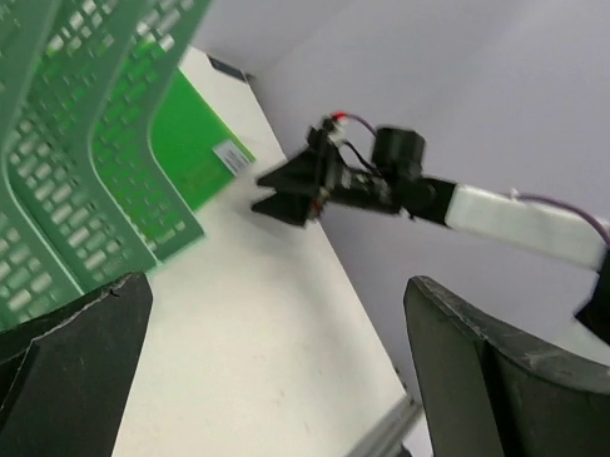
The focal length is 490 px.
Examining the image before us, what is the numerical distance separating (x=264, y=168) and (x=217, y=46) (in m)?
0.259

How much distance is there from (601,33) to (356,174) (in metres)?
0.469

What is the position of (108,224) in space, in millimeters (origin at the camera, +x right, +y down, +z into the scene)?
(-159, -3, 394)

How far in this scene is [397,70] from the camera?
36.31 inches

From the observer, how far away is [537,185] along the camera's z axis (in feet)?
2.697

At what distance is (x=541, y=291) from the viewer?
2.697 ft

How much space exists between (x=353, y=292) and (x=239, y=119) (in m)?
0.369

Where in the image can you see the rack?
(26,112)

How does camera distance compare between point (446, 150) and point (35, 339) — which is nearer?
point (35, 339)

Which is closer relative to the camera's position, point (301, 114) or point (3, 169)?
point (3, 169)

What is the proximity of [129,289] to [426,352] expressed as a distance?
80 millimetres

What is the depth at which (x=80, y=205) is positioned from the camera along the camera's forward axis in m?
0.398

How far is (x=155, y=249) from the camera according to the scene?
473 millimetres

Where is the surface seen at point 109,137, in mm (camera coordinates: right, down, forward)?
(-184, -86, 458)

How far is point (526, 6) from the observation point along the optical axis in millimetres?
823

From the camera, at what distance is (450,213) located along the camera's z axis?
62.0 cm

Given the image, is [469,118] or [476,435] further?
[469,118]

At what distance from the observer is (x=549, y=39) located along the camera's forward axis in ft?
2.652
